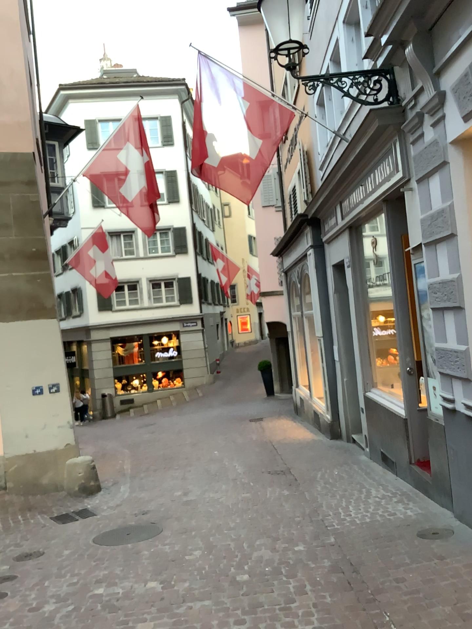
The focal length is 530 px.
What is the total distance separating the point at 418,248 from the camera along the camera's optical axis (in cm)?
449

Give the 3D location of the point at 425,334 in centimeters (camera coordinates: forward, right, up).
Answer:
(468, 169, -24)

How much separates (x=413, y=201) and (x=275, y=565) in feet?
10.3

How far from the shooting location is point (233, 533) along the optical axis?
4727 millimetres

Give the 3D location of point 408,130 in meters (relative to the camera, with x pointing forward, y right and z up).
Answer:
(4.52, 1.48, 1.52)

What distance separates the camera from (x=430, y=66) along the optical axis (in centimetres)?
400

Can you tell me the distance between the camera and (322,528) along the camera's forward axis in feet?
15.2

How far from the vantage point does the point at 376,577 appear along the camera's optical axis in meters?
3.58

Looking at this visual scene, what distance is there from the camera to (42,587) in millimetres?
3979

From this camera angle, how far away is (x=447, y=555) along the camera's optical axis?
3.79m

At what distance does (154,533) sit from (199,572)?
1115 millimetres

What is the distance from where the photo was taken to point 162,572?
13.2 ft

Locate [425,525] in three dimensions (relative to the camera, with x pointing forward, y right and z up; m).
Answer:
(4.40, 1.58, -1.82)

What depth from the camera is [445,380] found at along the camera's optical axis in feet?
14.5
